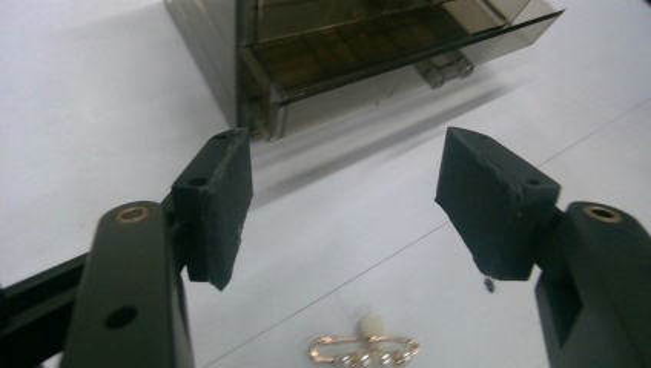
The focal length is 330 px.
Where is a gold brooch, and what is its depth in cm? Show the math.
Position in the image: (366, 348)
Opposite edges: (313, 340), (415, 340)
Apparent span = 415 − 313 = 102 px
True span ≈ 5.4 cm
Distance = focal length × true span / apparent span = 330 × 5.4 / 102 = 17.5 cm
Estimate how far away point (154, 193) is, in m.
0.18
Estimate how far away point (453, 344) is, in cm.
17.8
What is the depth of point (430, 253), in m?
0.20
